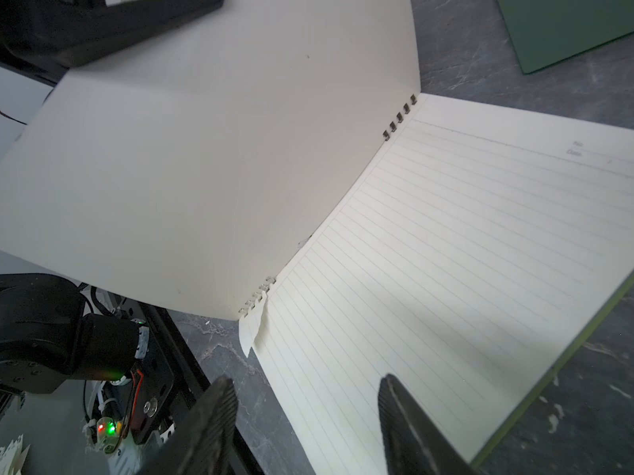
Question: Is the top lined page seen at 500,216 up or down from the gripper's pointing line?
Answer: For pointing at the top lined page seen at 500,216, the required vertical shift in gripper coordinates is up.

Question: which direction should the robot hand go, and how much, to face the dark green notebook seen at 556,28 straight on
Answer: 7.2 in right and 5.1 in up to line up with the dark green notebook seen at 556,28.

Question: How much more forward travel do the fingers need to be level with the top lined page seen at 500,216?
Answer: Close to 3.7 in.

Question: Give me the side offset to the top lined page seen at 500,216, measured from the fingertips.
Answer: Approximately 4.8 in right.

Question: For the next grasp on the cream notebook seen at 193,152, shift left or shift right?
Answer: left

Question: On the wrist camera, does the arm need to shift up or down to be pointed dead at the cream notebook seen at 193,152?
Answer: Up, toward the cream notebook seen at 193,152.

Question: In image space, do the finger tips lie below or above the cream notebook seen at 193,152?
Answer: In the photo, the finger tips are below the cream notebook seen at 193,152.

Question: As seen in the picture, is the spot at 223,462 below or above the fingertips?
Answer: In the picture, the spot at 223,462 is below the fingertips.

